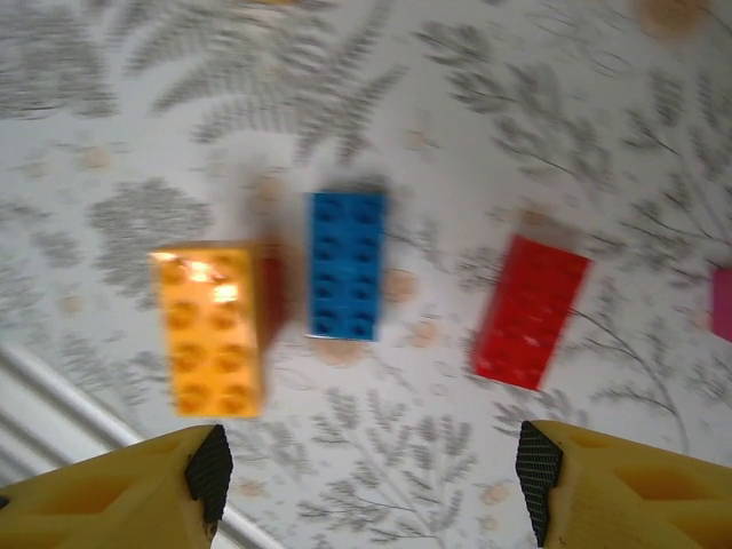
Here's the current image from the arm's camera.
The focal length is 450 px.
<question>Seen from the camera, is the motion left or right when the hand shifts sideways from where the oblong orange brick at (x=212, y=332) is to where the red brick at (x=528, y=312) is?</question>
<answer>Right</answer>
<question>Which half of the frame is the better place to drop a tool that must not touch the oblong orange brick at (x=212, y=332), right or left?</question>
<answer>Right</answer>
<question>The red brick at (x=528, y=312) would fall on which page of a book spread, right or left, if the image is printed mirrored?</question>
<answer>Left</answer>
